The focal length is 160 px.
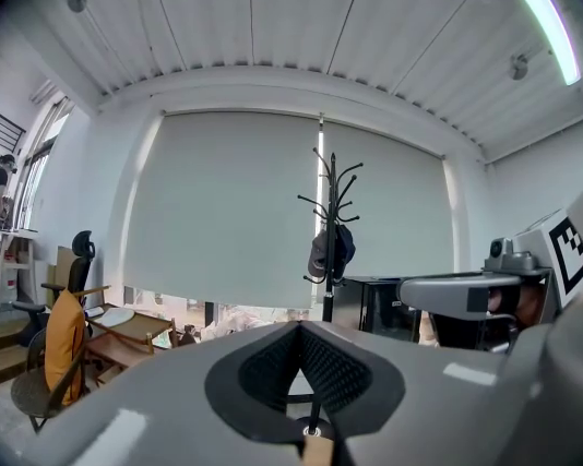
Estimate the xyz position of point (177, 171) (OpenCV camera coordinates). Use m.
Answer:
(-1.033, -0.562, 1.305)

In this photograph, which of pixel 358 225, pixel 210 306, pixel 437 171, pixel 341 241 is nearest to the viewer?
pixel 341 241

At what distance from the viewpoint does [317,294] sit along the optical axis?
4.101 feet

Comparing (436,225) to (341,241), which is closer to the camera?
(341,241)

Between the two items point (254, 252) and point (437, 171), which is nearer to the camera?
point (254, 252)

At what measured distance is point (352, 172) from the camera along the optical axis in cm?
144.7

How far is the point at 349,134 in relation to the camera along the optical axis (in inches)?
60.04

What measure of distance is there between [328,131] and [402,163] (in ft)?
2.922

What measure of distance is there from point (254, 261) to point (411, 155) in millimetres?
2060

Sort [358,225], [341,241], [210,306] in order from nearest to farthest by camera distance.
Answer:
[341,241], [210,306], [358,225]

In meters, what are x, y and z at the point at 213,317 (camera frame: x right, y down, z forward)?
(-0.638, 0.671, 1.178)

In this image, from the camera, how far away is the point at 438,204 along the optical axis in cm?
152.8

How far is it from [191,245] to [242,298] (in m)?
0.593

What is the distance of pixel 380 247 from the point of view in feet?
4.457

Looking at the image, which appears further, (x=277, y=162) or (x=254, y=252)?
(x=277, y=162)

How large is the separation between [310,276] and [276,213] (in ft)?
1.883

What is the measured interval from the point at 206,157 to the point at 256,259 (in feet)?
3.323

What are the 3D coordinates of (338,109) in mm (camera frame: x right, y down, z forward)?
(458, -1243, 1410)

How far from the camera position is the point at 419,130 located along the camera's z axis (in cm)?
142.7

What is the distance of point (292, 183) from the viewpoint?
137.7cm

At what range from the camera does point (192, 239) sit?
123.1 cm

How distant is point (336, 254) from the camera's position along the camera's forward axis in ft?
2.554

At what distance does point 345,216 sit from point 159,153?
6.154ft
